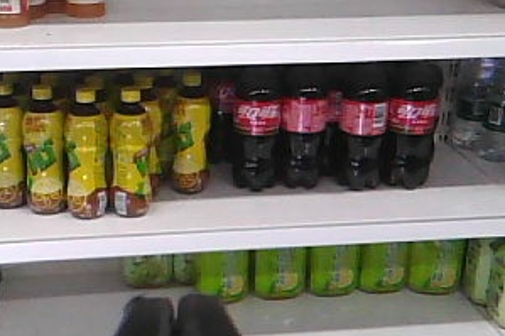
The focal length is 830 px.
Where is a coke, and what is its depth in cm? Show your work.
Location: (416, 83)
Edges: (387, 121), (434, 127)
Size in the image = sqrt((434 - 387)^2 + (127 - 121)^2) = 47 px
Physical size: about 7.8 cm
Distance = focal length * physical size / size in the image = 830 * 7.8 / 47 = 137.7 cm
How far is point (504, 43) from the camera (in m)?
1.240
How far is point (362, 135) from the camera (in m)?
1.390
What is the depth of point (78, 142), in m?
1.268
